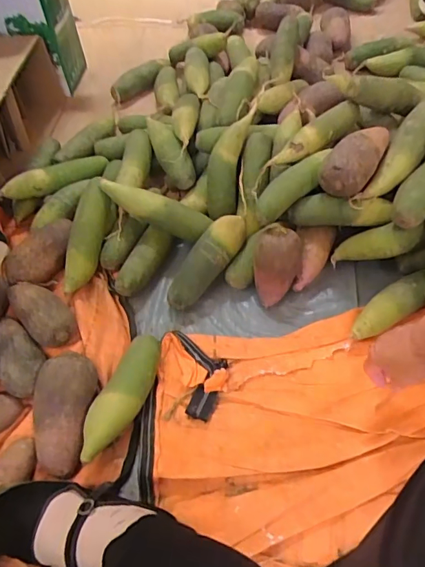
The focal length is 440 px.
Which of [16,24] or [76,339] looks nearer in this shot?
[76,339]

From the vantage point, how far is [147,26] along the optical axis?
1363 mm

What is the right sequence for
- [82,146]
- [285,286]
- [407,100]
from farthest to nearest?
1. [82,146]
2. [407,100]
3. [285,286]

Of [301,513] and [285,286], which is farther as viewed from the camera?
[285,286]

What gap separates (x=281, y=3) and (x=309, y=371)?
1.08 metres

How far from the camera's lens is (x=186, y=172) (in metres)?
0.83

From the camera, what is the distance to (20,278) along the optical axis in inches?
30.47

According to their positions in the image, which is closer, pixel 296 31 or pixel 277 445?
pixel 277 445

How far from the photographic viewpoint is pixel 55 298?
0.73 meters

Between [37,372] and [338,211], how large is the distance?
1.747 feet

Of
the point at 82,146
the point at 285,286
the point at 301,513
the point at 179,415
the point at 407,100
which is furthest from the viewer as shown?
the point at 82,146

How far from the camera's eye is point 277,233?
70.3cm

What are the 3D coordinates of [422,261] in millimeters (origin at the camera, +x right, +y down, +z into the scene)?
(351, -36, 742)

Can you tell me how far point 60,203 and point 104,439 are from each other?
0.48 metres

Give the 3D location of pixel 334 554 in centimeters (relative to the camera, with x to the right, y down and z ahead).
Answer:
(14.9, 33.1, 54.2)

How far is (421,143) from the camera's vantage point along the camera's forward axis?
713mm

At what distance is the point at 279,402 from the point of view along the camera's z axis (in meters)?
0.66

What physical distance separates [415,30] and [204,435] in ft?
3.88

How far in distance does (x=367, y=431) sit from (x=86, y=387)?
402 millimetres

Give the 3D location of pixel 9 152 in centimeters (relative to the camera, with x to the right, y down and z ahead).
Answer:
(-45.2, -29.1, 98.7)

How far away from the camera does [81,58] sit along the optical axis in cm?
118.5

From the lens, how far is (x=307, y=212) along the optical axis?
74.0cm

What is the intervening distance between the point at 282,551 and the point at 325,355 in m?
0.28
